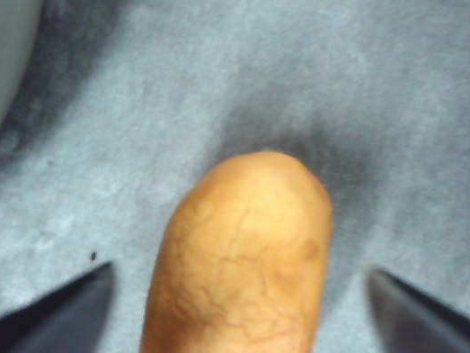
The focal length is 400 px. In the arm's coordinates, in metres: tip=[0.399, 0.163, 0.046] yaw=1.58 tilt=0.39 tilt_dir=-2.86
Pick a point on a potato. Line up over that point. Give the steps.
Potato: pixel (236, 285)
Where the gripper would land: (247, 271)
Offset right in the picture ≈ 0.000 m
Offset up in the picture ≈ 0.000 m
Picture right, in the arm's axes = (cos(yaw), sin(yaw)) = (cos(1.58), sin(1.58)) = (-0.009, 1.000)
Picture up, in the arm's axes = (-sin(yaw), cos(yaw)) = (-1.000, -0.009)
Move = offset right × picture right + offset up × picture up = 0.000 × (-0.009, 1.000) + 0.000 × (-1.000, -0.009) = (0.000, 0.000) m
New position = tip + move = (0.399, 0.163) + (0.000, 0.000) = (0.399, 0.163) m
Distance to move = √(0.000² + 0.000²) = 0.000 m
Lined up before the move (within 0.02 m)? 0.000 < 0.02, so yes
